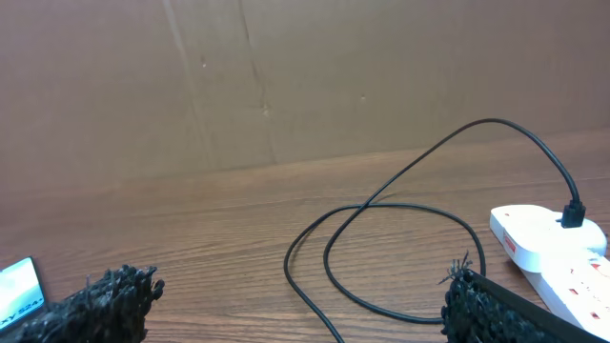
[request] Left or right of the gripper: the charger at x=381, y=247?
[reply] Right.
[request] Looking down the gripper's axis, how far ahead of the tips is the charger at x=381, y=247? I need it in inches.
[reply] 9.2 inches.
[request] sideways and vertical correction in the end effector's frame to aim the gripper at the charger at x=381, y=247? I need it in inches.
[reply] Right: 3.7 inches and down: 6.7 inches.
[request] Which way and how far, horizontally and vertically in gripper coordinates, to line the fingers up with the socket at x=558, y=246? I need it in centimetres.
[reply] Right: 21.5 centimetres and down: 9.5 centimetres.
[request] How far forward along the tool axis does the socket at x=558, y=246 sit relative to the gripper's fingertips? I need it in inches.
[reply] 5.4 inches.
